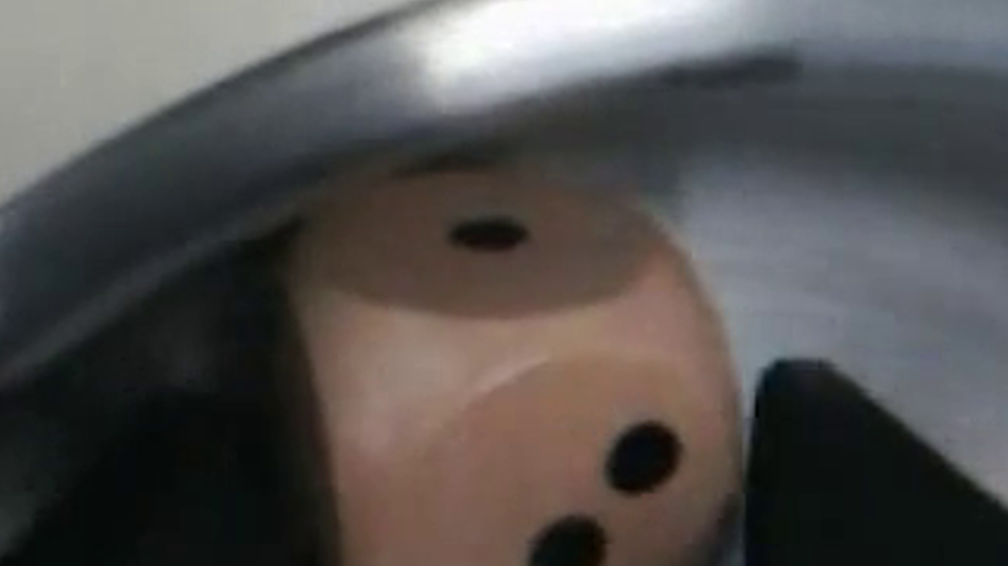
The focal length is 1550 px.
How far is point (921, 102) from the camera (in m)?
0.114
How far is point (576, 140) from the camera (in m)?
0.118
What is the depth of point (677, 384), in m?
0.103
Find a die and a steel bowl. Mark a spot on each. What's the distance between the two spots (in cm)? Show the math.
Die: at (504, 428), depth ≈ 9.9 cm
Steel bowl: at (693, 14), depth ≈ 10.0 cm
Difference in the image plane ≈ 2.9 cm
Depth difference = 10.0 - 9.9 = 0.1 cm
Total distance = √(difference in the image plane² + depth difference²) = √(2.9² + 0.1²) = 2.9 cm
